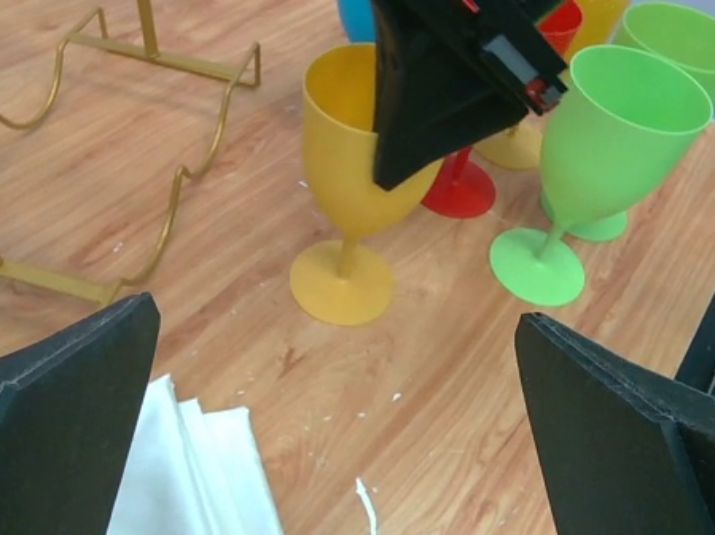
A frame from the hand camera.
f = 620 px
The green cup seen at (605, 164): how far in front of the fingers, along the direction the hand points?
[A] 18.1 cm
[B] 10.9 cm
Answer: A
The gripper must shift which way to line up with the green cup seen at (605, 164), left or right?
[A] right
[B] left
Answer: A
How far away from the fingertips is the red cup seen at (567, 21)?
[A] 161.0 cm
[B] 74.5 cm
[C] 34.5 cm
Answer: C
